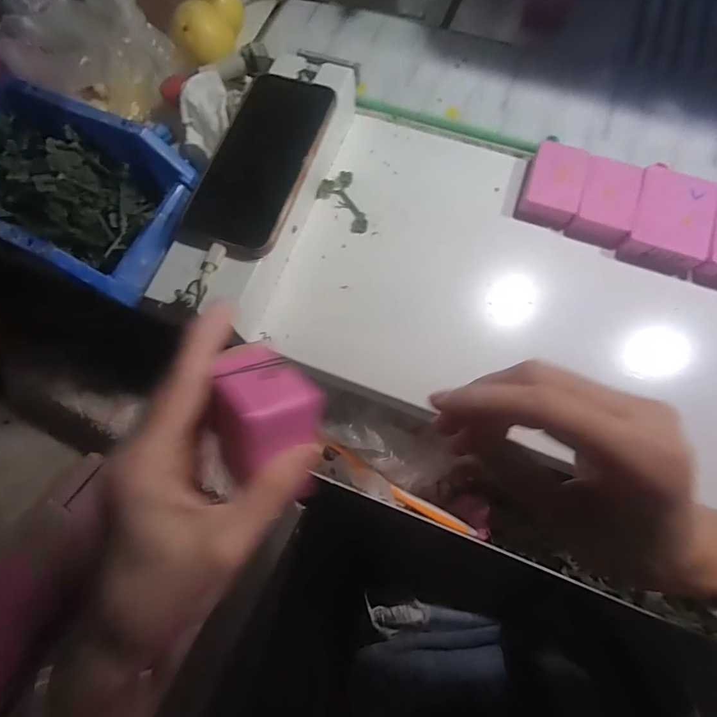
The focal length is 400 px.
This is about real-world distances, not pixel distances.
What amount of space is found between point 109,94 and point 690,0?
595 mm

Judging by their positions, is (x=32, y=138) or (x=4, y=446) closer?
(x=32, y=138)

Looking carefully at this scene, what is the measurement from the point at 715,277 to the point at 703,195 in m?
0.070

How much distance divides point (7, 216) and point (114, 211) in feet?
0.257

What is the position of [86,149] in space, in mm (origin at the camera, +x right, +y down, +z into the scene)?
(-214, -165, 312)

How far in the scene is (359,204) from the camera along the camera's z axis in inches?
14.24

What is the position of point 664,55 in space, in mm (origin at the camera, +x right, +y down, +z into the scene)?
(313, -311, 410)

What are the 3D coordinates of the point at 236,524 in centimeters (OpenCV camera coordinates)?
(-4.9, 6.6, 16.3)

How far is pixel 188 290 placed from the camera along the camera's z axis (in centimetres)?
29.6

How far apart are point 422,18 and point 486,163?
0.622 ft

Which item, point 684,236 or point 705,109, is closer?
point 684,236

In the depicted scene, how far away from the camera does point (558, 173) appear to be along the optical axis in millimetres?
350

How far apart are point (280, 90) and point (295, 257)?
14.3cm

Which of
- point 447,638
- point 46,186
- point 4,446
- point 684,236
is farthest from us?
point 4,446

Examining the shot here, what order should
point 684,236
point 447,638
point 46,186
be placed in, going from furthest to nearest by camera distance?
point 447,638, point 684,236, point 46,186

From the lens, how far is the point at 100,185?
31.7 cm

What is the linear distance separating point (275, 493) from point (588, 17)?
1.836ft

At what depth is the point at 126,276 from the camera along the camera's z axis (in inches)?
11.92

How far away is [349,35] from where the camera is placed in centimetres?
41.1

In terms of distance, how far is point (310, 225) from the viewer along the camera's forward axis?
357mm

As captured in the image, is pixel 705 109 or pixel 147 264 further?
pixel 705 109

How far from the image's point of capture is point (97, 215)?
312 millimetres

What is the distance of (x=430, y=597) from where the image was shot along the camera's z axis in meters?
0.395
